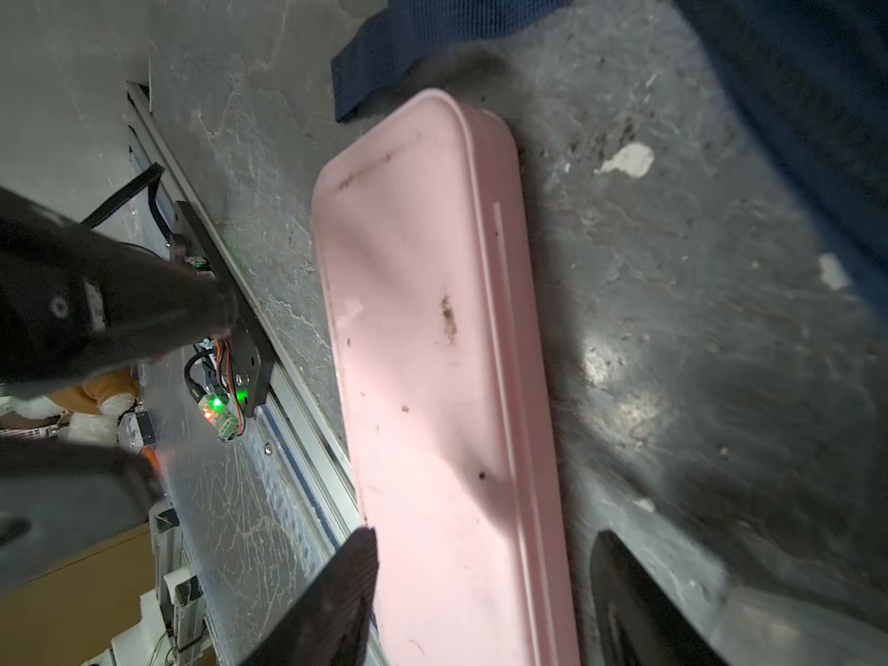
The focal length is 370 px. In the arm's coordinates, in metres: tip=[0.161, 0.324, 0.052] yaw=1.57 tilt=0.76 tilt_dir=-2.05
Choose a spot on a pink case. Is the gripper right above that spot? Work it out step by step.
Pink case: pixel (435, 358)
Where the gripper would land: (531, 503)
Offset right in the image ~ -0.029 m
Offset up in the image ~ 0.040 m
Image right, in the arm's axes = (cos(yaw), sin(yaw)) = (cos(1.57), sin(1.57)) = (0.001, 1.000)
Image up, in the arm's axes = (-sin(yaw), cos(yaw)) = (-1.000, 0.001)
Move = offset right * image right + offset up * image up = -0.029 * (0.001, 1.000) + 0.040 * (-1.000, 0.001) = (-0.040, -0.029) m
Goal = tip + move = (0.161, 0.324) + (-0.040, -0.029) = (0.121, 0.295) m
Length of the move = sqrt((-0.040)**2 + (-0.029)**2) = 0.049 m
Lined up (within 0.02 m)? 0.049 >= 0.02, so no
